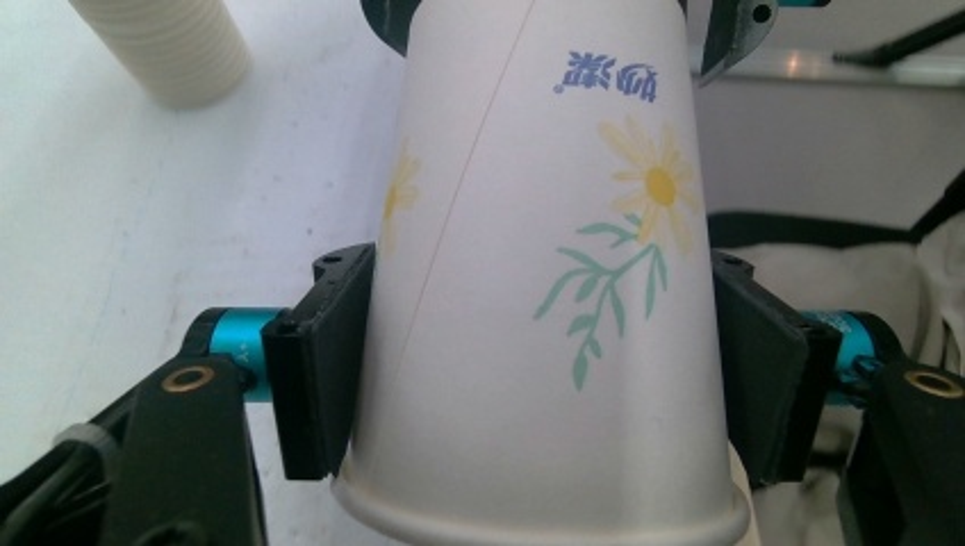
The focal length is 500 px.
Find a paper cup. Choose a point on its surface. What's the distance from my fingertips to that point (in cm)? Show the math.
Where the fingertips would meet: at (524, 305), depth ≈ 11.4 cm
Paper cup: at (540, 437), depth ≈ 6.6 cm
Forward = object depth − fingertip depth = 6.6 − 11.4 = -4.8 cm
Right of the fingertips ≈ -0.2 cm
Down from the fingertips ≈ 1.5 cm
Total distance = √(forward² + right² + down²) = √((-4.8)² + (-0.2)² + 1.5²) = 5.0 cm
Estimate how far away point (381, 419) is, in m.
0.07
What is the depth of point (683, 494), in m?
0.07
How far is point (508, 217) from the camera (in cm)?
7.4
